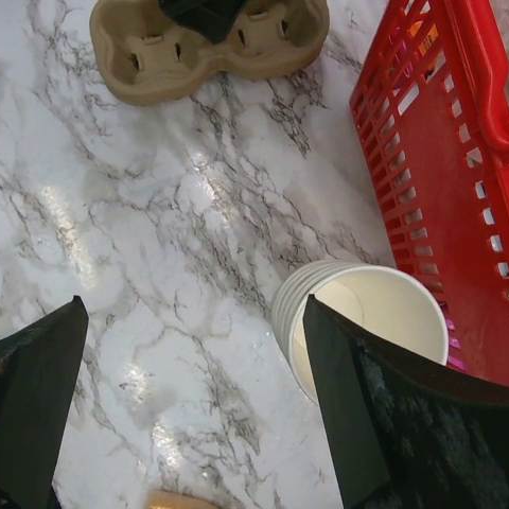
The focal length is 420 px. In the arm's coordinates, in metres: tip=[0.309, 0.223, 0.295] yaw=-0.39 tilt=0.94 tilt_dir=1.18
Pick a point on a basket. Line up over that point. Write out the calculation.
Basket: at (446, 148)
Going straight down, the gripper lands at: (206, 294)
Offset right in the image ≈ 0.153 m
Offset up in the image ≈ 0.092 m
Image right, in the arm's axes = (cos(yaw), sin(yaw)) = (cos(-0.39), sin(-0.39)) = (0.925, -0.380)
Image up, in the arm's axes = (-sin(yaw), cos(yaw)) = (0.380, 0.925)
Move = offset right * image right + offset up * image up = 0.153 * (0.925, -0.380) + 0.092 * (0.380, 0.925) = (0.176, 0.027) m
Target = tip + move = (0.309, 0.223) + (0.176, 0.027) = (0.485, 0.250) m
Length of the move = sqrt(0.176^2 + 0.027^2) = 0.178 m
Lined up before moving (within 0.02 m)? 0.178 >= 0.02, so no
